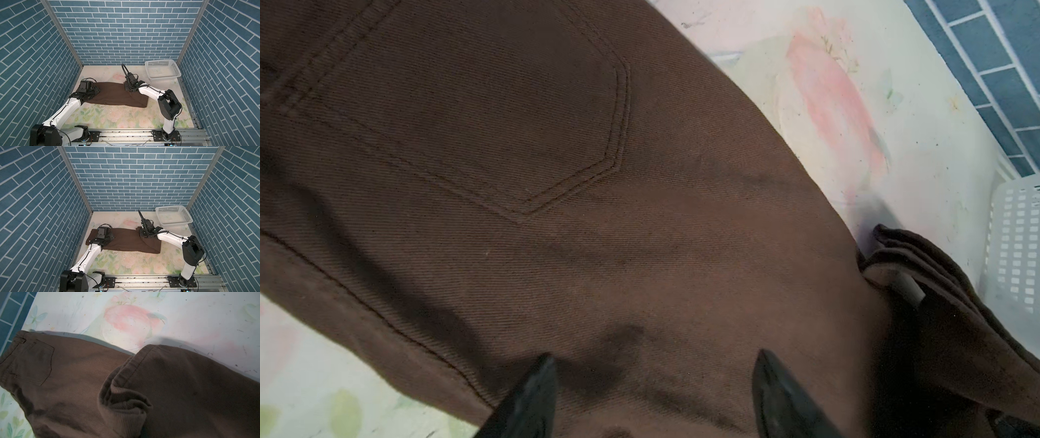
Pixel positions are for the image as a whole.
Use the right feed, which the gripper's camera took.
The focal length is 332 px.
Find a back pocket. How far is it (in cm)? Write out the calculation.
Position in the image: (478, 81)
Endpoints: (402, 167), (574, 5)
Apparent size = √((574 - 402)² + (167 - 5)²) = 236 px
Physical size ≈ 12.0 cm
Depth = focal length × physical size / apparent size = 332 × 12.0 / 236 = 16.9 cm
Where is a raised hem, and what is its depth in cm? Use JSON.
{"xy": [921, 257], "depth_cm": 30.6}
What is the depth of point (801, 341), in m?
0.262
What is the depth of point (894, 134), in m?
0.384
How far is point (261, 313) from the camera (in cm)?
14.3
